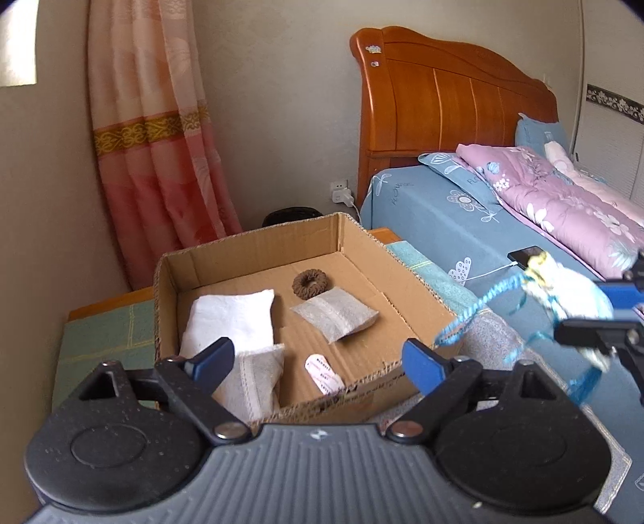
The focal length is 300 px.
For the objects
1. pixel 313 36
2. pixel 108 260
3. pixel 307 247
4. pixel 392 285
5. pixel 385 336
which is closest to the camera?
pixel 385 336

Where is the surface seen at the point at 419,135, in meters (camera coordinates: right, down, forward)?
(0.435, -0.584, 1.149)

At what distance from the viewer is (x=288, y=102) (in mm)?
1062

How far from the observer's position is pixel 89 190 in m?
0.523

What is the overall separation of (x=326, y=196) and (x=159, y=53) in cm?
98.3

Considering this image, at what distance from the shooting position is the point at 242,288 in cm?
38.7

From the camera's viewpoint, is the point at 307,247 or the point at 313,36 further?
the point at 313,36

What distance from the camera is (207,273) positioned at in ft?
1.249

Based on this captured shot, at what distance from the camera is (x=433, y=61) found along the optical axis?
105.5 centimetres

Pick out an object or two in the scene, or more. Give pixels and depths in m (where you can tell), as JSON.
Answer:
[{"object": "bed", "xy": [463, 210], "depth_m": 0.894}, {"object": "white pillow pouch", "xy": [232, 319], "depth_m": 0.326}, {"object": "small pink-and-white packet", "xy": [324, 373], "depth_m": 0.265}, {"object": "open cardboard box", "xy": [258, 250], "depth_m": 0.398}, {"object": "pink curtain", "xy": [153, 141], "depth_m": 0.603}, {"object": "phone", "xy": [525, 255]}]

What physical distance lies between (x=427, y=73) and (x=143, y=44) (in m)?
1.134

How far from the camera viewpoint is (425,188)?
1026 mm

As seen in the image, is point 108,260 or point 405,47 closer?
point 108,260

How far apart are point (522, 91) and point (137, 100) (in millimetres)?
2000

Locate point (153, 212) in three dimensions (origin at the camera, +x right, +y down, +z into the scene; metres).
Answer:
(-0.425, -0.151, 0.679)

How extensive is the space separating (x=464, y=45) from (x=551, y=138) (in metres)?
0.766

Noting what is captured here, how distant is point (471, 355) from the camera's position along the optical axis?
0.300 metres

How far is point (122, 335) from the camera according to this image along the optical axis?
323 millimetres
